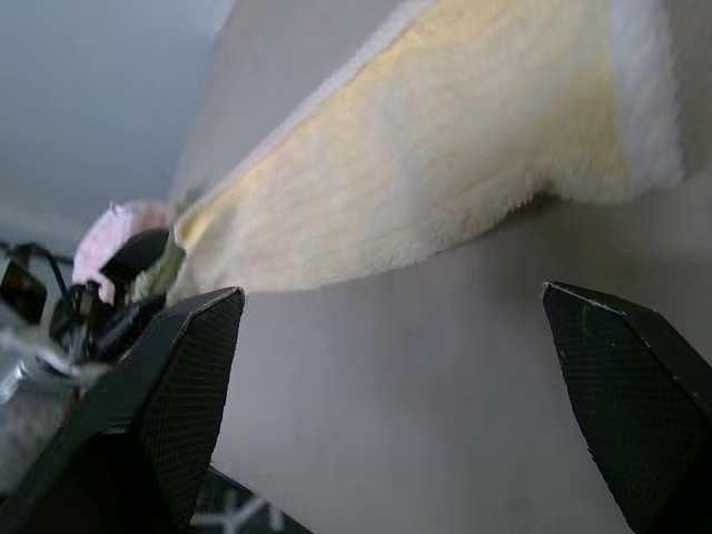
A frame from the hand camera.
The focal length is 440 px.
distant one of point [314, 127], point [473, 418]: Point [314, 127].
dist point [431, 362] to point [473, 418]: 2.6 centimetres.
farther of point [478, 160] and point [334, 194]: Point [334, 194].
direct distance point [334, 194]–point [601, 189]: 14.5 centimetres.
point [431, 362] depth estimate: 14.5 centimetres.
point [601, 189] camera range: 10.6 centimetres.
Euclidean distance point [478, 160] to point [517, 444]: 8.8 centimetres.
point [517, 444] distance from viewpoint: 10.6 centimetres.
